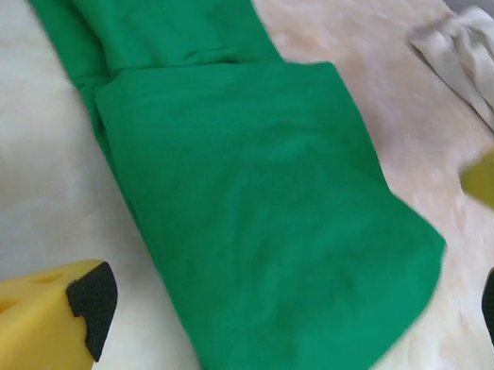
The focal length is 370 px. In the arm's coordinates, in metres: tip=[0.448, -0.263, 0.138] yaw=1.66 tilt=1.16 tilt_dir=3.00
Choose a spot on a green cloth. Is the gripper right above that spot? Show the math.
Green cloth: at (293, 261)
Going straight down, the gripper lands at: (195, 342)
Offset right in the picture ~ 0.042 m
Offset up in the picture ~ 0.040 m
Picture right, in the arm's axes = (cos(yaw), sin(yaw)) = (cos(1.66), sin(1.66)) = (-0.089, 0.996)
Picture up, in the arm's axes = (-sin(yaw), cos(yaw)) = (-0.996, -0.089)
Move = offset right * picture right + offset up * picture up = 0.042 * (-0.089, 0.996) + 0.040 * (-0.996, -0.089) = (-0.044, 0.038) m
Goal = tip + move = (0.448, -0.263) + (-0.044, 0.038) = (0.404, -0.225) m
Distance to move = sqrt((-0.044)**2 + 0.038**2) = 0.058 m
Lined up (within 0.02 m)? 0.058 >= 0.02, so no
